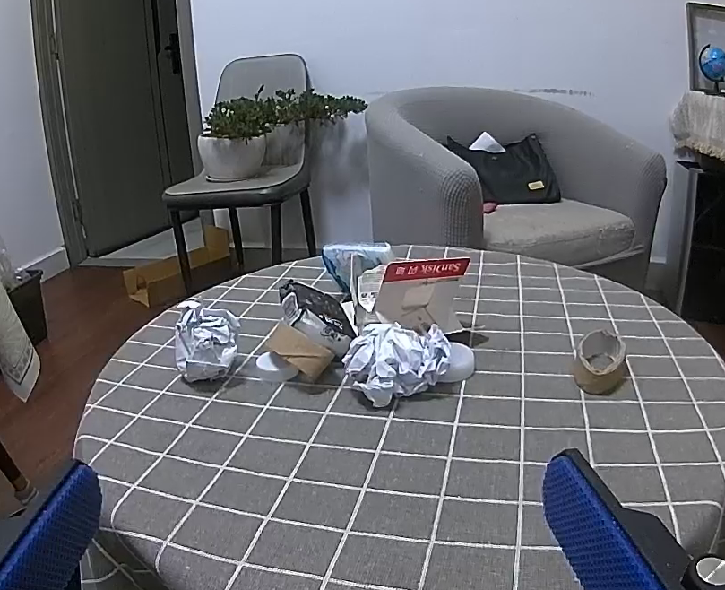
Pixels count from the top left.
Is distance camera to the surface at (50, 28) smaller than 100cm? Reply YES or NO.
NO

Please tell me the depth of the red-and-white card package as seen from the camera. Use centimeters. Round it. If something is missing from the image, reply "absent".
43cm

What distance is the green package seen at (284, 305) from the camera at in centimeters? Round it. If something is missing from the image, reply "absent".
absent

